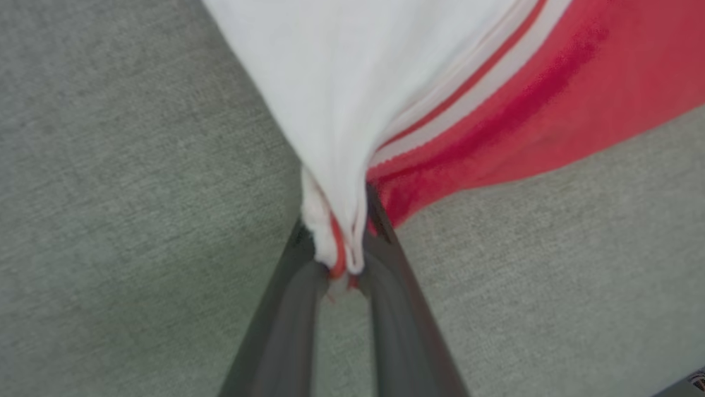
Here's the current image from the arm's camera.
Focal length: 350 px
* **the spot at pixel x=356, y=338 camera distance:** 118 millimetres
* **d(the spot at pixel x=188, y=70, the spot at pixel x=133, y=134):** 23 millimetres
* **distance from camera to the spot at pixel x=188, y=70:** 84 millimetres
